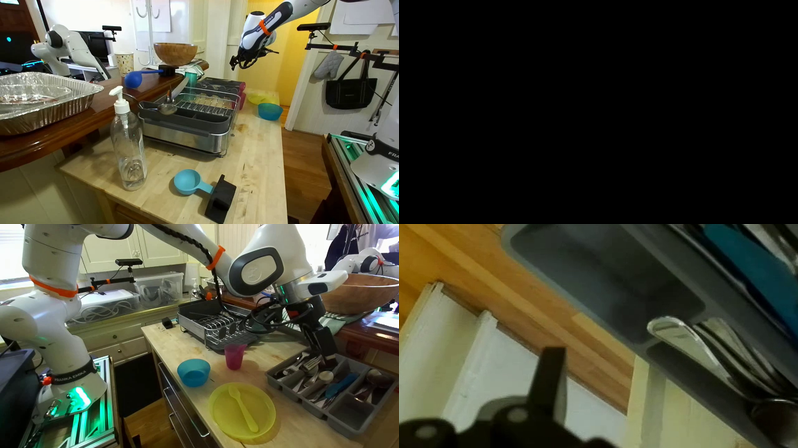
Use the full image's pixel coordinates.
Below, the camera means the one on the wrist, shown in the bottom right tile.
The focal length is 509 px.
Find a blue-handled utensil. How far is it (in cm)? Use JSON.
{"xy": [771, 281], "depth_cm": 29.8}
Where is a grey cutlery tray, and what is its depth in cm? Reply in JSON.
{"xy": [601, 262], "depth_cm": 33.5}
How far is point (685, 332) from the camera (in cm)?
31.1
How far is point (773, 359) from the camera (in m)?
0.323
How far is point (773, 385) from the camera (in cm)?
36.9
